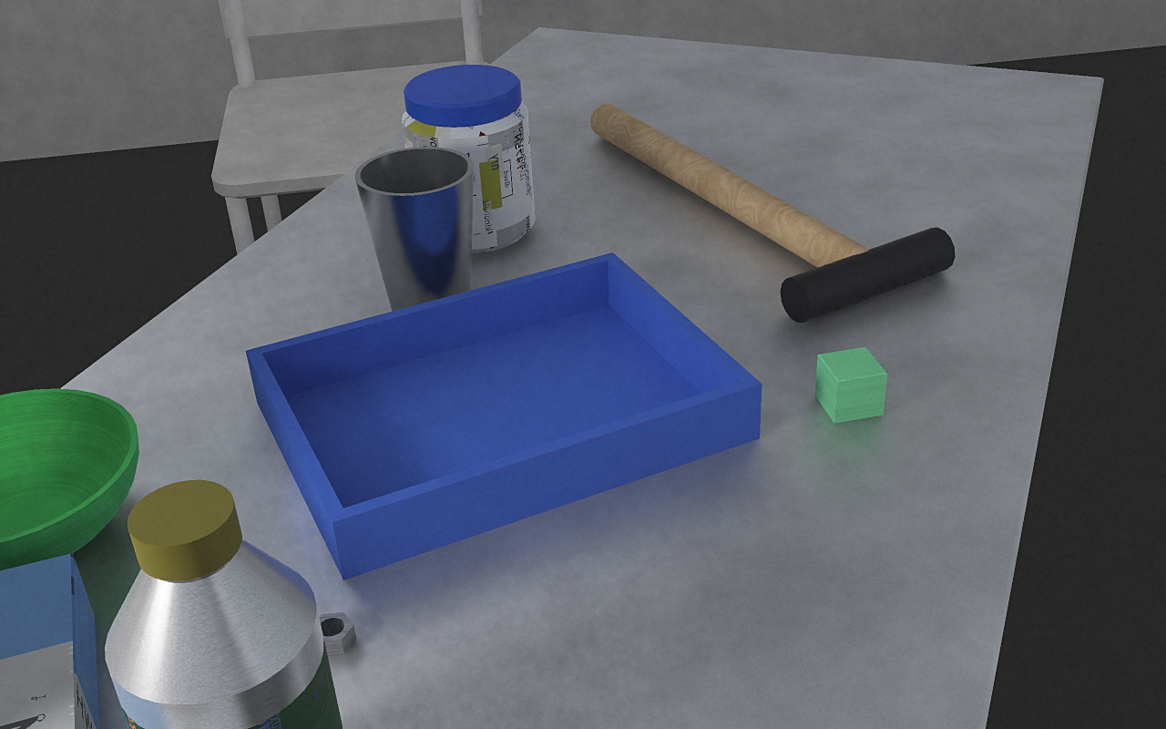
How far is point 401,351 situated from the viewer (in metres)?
0.693

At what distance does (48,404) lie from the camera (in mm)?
619

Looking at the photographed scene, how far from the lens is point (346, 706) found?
0.493 meters

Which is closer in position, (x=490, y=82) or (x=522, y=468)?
(x=522, y=468)

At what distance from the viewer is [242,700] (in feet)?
1.202

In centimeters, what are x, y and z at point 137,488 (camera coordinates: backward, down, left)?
(-61.7, 6.1, 21.8)

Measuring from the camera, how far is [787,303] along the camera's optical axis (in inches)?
28.55

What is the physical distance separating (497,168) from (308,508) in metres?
0.273

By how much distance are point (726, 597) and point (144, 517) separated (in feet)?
0.855

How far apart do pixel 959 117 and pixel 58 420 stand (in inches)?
26.92

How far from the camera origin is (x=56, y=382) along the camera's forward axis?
2.204 m

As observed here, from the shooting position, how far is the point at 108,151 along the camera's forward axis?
3.081 meters

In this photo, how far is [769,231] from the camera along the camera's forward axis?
0.794 meters

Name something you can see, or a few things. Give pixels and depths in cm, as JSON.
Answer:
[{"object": "nut", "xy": [341, 639], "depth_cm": 51.3}, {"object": "hammer", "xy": [785, 225], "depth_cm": 78.1}]

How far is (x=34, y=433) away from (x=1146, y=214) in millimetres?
2429

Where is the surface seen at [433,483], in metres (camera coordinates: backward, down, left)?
(-0.557, 0.053, 0.066)

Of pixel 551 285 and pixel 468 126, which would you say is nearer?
pixel 551 285
